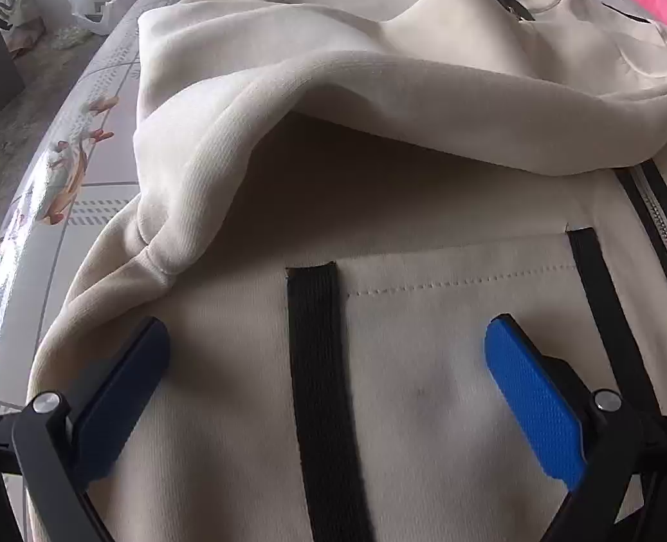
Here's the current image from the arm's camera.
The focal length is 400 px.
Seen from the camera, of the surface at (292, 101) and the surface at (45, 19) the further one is the surface at (45, 19).
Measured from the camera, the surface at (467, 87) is 4.1 inches away.
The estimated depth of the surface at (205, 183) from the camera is 3.9 inches.
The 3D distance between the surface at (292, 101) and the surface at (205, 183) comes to 1.2 inches.
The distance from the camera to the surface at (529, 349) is 3.6 inches.
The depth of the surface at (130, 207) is 4.7 inches.
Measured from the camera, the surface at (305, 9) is 6.6 inches away.
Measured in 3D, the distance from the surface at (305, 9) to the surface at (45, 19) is 67.4 inches.
